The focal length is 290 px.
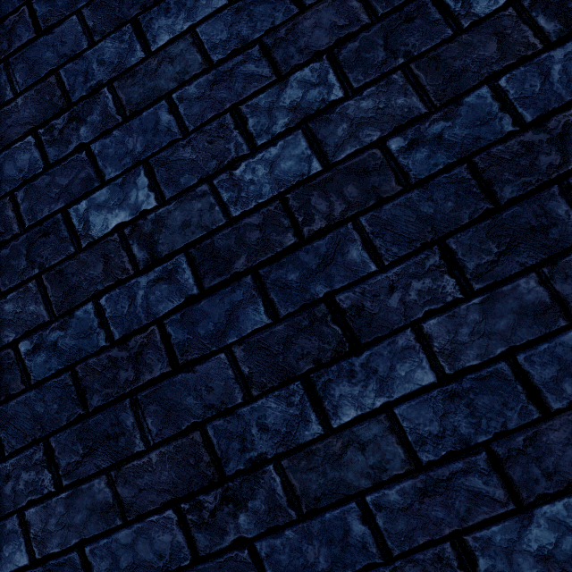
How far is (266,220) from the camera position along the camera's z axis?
37.9 inches

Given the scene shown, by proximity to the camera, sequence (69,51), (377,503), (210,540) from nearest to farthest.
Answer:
(377,503) → (210,540) → (69,51)

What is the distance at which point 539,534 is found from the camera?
76 centimetres

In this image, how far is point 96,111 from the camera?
1.11m

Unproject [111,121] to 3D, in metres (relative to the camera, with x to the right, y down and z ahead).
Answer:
(-0.67, -0.63, 1.10)

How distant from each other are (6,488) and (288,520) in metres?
1.02

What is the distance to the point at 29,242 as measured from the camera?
1.11m

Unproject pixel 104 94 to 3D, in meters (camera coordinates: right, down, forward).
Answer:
(-0.71, -0.75, 1.11)

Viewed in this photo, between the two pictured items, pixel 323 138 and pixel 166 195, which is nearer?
pixel 323 138

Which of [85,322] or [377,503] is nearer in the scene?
[377,503]

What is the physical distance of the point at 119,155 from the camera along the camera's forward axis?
42.4 inches

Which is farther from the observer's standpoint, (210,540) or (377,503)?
(210,540)

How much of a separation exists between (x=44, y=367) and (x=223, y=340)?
0.70 meters

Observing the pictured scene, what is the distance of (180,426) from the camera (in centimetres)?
95

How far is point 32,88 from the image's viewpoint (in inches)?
46.2

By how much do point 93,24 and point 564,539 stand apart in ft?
7.63

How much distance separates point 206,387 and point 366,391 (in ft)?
1.69

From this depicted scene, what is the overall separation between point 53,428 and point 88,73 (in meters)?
1.36

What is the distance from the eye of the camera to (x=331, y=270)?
91 cm

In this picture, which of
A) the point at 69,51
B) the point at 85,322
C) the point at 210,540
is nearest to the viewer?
the point at 210,540

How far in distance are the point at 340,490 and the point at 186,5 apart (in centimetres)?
178

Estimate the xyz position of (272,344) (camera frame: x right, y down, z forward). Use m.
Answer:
(-0.04, 0.19, 0.92)

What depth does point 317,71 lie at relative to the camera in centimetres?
98
